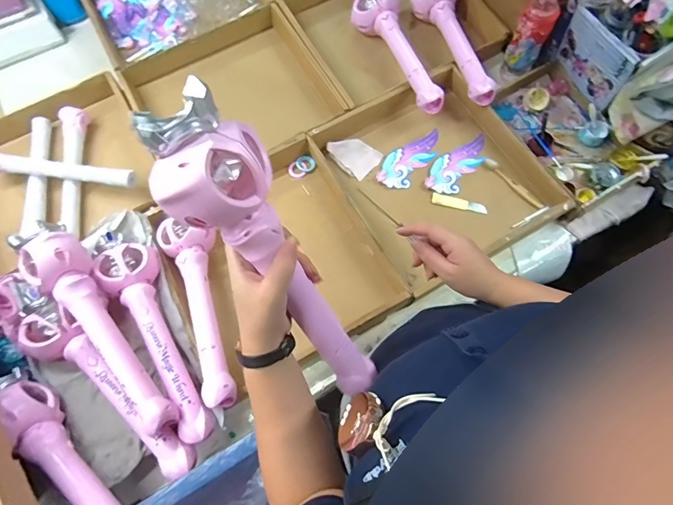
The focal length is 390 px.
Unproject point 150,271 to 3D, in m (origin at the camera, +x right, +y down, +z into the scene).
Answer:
(-0.313, 0.032, 0.660)

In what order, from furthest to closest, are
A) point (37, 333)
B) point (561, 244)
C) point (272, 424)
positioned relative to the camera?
point (561, 244) > point (37, 333) > point (272, 424)

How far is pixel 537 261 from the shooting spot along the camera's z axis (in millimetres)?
704

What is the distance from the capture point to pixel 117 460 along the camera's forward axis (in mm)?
574

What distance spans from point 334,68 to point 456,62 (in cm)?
27.1

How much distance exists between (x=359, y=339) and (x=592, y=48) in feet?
2.244

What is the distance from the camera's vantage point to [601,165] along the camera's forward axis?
775 millimetres

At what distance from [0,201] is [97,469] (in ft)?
1.901

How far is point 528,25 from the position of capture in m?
0.729

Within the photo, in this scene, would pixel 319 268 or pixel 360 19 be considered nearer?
pixel 319 268

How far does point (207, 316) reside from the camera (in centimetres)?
61.8

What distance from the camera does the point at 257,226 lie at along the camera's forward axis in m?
0.334

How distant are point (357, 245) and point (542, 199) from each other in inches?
14.67

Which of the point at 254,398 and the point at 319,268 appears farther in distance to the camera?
the point at 319,268

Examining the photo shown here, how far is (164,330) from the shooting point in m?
0.619

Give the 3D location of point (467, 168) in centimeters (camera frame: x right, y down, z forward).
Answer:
(26.5, -17.0, 79.1)

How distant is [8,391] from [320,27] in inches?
35.16

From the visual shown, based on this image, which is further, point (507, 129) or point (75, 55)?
point (75, 55)

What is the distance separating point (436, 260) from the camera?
46.4cm

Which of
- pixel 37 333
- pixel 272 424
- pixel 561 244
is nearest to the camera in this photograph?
pixel 272 424

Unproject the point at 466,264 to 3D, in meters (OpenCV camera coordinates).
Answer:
(0.151, 0.014, 0.453)

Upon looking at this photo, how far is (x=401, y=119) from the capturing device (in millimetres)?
817

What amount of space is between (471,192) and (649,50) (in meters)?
0.356
